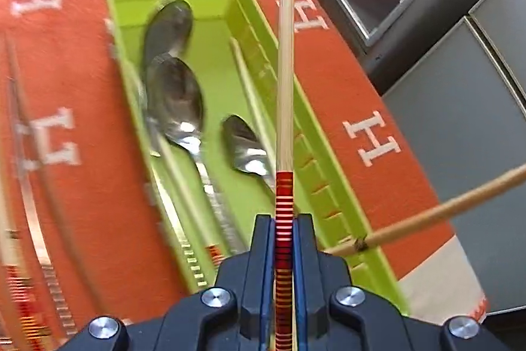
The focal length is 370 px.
the green utensil tray at pixel [222, 3] depth estimate (inches) ... 12.4
the metal spoon at pixel [249, 157] est. width (inches) ... 1.0
the metal spoon at pixel [249, 157] len (inches) ... 2.4
the metal spoon at pixel [249, 157] camera distance (inches) ... 10.2
Euclidean the metal spoon at pixel [249, 157]–the green utensil tray at pixel [222, 3] (inches) ... 5.8
